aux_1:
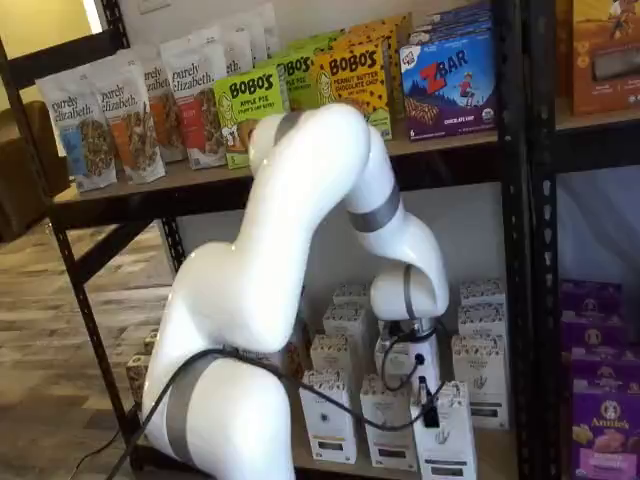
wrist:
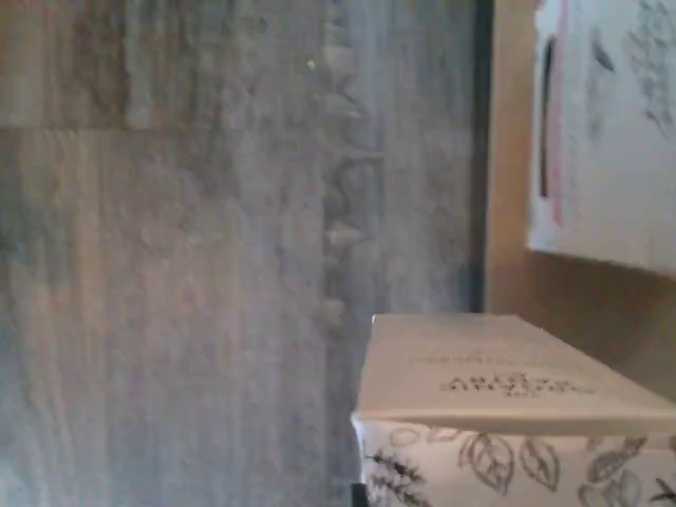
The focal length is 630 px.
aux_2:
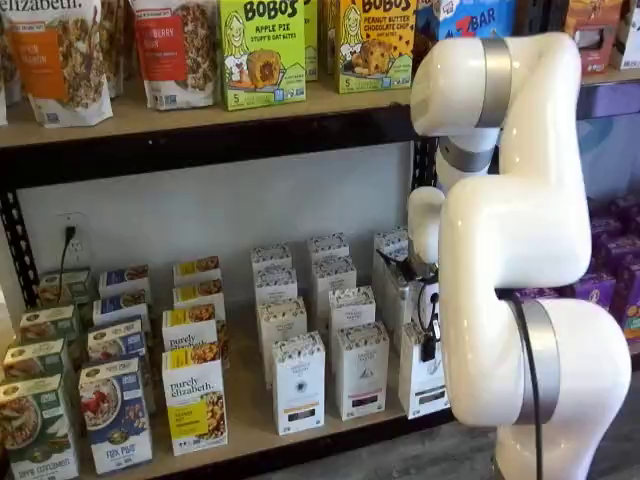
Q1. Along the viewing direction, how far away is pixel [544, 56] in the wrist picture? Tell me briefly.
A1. I'd estimate 301 millimeters.

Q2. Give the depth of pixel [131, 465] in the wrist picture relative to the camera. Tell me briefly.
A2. That's 425 millimeters.

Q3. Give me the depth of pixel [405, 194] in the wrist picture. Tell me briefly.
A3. Roughly 406 millimeters.

